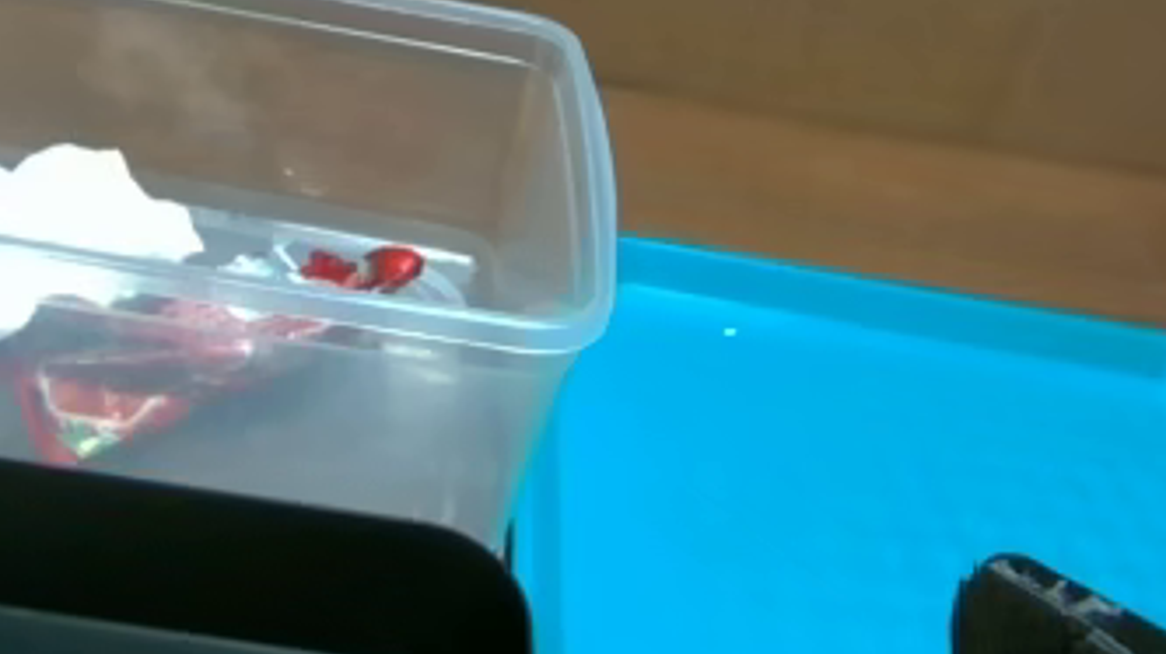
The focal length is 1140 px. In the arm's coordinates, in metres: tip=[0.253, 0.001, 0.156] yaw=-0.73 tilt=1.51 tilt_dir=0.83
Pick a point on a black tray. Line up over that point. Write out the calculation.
Black tray: at (278, 645)
Spot straight below the gripper: below the picture
Error right in the picture ≈ -0.006 m
Error up in the picture ≈ 0.122 m
Picture right, in the arm's axes = (cos(yaw), sin(yaw)) = (cos(-0.73), sin(-0.73)) = (0.745, -0.667)
Picture up, in the arm's axes = (-sin(yaw), cos(yaw)) = (0.667, 0.745)
Move = error right × picture right + error up × picture up = -0.006 × (0.745, -0.667) + 0.122 × (0.667, 0.745) = (0.077, 0.095) m
New position = tip + move = (0.253, 0.001) + (0.077, 0.095) = (0.330, 0.096) m
Distance to move = √(0.077² + 0.095²) = 0.122 m
Lined up before moving (within 0.02 m)? 0.122 ≥ 0.02, so no
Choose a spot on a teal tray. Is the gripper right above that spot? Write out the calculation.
Teal tray: at (838, 435)
Spot straight below the gripper: below the picture
Error right in the picture ≈ 0.174 m
Error up in the picture ≈ 0.233 m
Picture right, in the arm's axes = (cos(yaw), sin(yaw)) = (cos(-0.73), sin(-0.73)) = (0.745, -0.667)
Picture up, in the arm's axes = (-sin(yaw), cos(yaw)) = (0.667, 0.745)
Move = error right × picture right + error up × picture up = 0.174 × (0.745, -0.667) + 0.233 × (0.667, 0.745) = (0.285, 0.058) m
New position = tip + move = (0.253, 0.001) + (0.285, 0.058) = (0.538, 0.059) m
Distance to move = √(0.285² + 0.058²) = 0.291 m
Lined up (within 0.02 m)? 0.291 ≥ 0.02, so no
